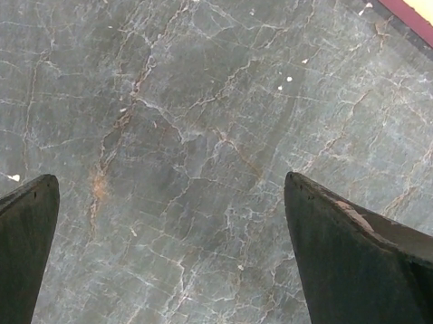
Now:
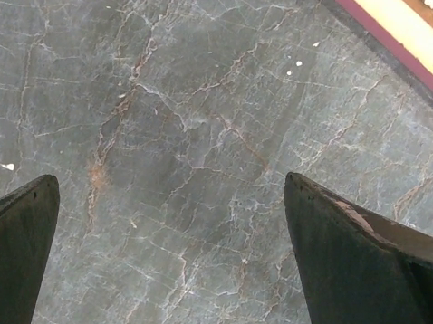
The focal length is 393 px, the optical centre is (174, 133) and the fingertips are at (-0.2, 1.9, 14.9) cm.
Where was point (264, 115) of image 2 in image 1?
[257, 127]
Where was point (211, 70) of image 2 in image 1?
[207, 85]
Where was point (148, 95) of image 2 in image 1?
[147, 109]
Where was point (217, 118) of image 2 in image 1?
[213, 130]
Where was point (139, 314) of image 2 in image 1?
[140, 320]
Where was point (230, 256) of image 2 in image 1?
[226, 263]
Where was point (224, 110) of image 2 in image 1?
[219, 123]
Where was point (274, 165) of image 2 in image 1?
[267, 175]
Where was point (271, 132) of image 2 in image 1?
[264, 144]
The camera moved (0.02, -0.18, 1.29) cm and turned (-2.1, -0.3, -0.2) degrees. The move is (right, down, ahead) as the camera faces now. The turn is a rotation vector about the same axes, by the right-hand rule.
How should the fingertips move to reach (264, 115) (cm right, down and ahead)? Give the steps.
Same point in image 1: (257, 127)
Lens distortion: small
With the camera's turn undone = (257, 127) rotated by (2.1, 0.3, 0.2) degrees = (259, 113)
Disparity in x = 259 − 264 = -5 px, too small to triangulate
Depth by eye ≈ 22.4 cm
Right of the camera = (x − centre x) × depth ÷ focal length = (264 − 174) × 22.4 ÷ 393 = 5.1 cm
Down from the camera = (y − centre y) × depth ÷ focal length = (115 − 133) × 22.4 ÷ 393 = -1.0 cm
Offset = (right, down, depth) − fingertips = (5.1, -1.0, 22.4) − (-0.2, 1.9, 14.9) = (5.3, -2.9, 7.5) cm
Between the fingers? no
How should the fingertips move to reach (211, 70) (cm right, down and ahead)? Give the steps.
Same point in image 1: (207, 85)
Lens distortion: small
With the camera's turn undone = (207, 85) rotated by (2.1, 0.3, 0.2) degrees = (209, 70)
Disparity in x = 209 − 211 = -2 px, too small to triangulate
Depth by eye ≈ 22.3 cm
Right of the camera = (x − centre x) × depth ÷ focal length = (211 − 174) × 22.3 ÷ 393 = 2.1 cm
Down from the camera = (y − centre y) × depth ÷ focal length = (70 − 133) × 22.3 ÷ 393 = -3.6 cm
Offset = (right, down, depth) − fingertips = (2.1, -3.6, 22.3) − (-0.2, 1.9, 14.9) = (2.3, -5.5, 7.4) cm
Between the fingers? no
